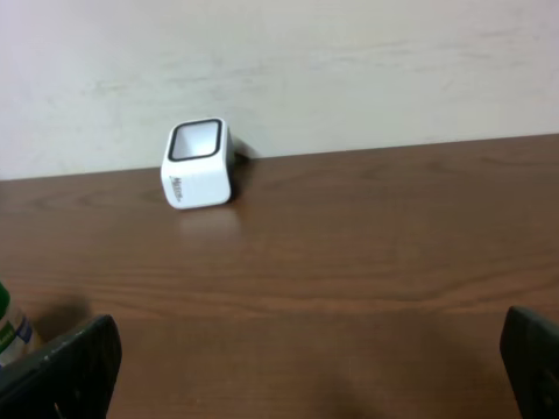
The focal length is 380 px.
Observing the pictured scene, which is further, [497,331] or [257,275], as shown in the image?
[257,275]

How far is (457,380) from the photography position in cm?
24.2

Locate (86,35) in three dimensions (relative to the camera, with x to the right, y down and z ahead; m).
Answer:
(-0.285, -0.259, 0.576)

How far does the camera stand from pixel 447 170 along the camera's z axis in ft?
1.55

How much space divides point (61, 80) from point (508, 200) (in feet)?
2.19

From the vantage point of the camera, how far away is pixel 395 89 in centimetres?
52.1

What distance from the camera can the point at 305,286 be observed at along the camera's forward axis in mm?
344

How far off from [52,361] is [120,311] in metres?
0.32

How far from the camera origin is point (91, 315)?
36.7cm

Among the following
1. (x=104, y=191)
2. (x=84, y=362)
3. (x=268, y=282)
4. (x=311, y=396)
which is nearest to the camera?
(x=84, y=362)

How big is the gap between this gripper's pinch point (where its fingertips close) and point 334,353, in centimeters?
20.2

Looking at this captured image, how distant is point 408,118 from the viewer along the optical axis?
0.54 m

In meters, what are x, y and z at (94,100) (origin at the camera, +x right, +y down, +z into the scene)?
(-0.297, -0.176, 0.628)

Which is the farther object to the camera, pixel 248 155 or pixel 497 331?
pixel 248 155

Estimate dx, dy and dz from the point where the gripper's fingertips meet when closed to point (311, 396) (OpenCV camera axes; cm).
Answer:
(1.6, 9.2, 15.9)

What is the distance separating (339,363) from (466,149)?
0.38 m

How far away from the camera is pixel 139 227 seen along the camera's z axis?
19.43 inches

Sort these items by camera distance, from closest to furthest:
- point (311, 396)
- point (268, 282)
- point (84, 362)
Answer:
point (84, 362)
point (311, 396)
point (268, 282)

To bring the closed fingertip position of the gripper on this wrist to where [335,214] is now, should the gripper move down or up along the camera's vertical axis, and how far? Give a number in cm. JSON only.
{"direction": "up", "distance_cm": 2.8}

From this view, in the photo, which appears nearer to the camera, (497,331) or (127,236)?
(497,331)

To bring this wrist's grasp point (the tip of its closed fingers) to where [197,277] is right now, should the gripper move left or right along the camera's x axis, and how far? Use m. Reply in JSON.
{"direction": "left", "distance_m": 0.088}

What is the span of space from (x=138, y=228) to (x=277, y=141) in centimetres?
24.5

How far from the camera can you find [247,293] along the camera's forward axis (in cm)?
35.2

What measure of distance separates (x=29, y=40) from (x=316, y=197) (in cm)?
50.6

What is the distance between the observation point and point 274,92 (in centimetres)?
56.0

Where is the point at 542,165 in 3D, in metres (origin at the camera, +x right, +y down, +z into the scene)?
(0.324, -0.054, 0.441)
